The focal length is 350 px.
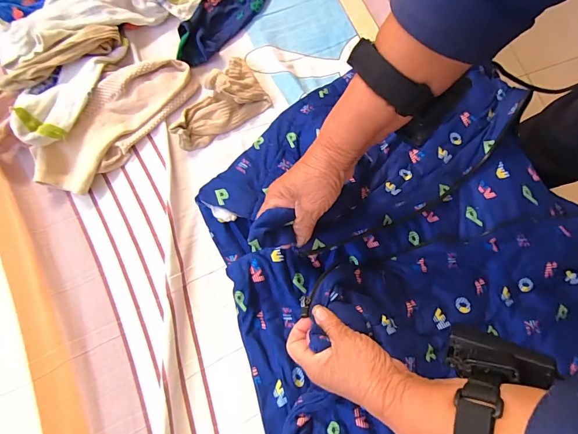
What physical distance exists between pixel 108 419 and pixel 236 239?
23.6 centimetres

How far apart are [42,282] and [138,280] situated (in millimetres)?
109

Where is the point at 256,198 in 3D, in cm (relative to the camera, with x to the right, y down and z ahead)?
(-3.8, -2.1, 40.2)

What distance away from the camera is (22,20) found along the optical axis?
0.429 meters

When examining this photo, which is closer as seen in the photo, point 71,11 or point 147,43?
point 71,11

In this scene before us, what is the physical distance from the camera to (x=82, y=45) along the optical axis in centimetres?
42.5

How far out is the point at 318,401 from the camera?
34.5 centimetres

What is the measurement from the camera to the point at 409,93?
263 millimetres

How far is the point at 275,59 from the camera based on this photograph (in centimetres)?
48.0

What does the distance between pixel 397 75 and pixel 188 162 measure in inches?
11.19

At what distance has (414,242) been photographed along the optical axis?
417mm

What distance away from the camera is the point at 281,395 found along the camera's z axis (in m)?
0.377

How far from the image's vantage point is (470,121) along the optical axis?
0.447 metres

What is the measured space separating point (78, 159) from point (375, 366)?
0.410 metres

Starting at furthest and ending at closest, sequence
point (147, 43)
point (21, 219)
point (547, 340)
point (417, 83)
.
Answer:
point (147, 43)
point (21, 219)
point (547, 340)
point (417, 83)

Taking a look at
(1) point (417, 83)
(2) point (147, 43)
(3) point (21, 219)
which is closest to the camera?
(1) point (417, 83)

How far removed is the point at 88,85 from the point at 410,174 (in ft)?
1.343

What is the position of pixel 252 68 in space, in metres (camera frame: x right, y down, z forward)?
(-0.051, -0.204, 0.482)

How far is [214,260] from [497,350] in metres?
0.298

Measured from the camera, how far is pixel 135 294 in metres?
0.409

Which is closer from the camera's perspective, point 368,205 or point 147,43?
point 368,205

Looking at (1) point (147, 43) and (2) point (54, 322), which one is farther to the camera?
(1) point (147, 43)

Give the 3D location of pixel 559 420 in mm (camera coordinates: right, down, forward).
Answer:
(148, 111, 192)
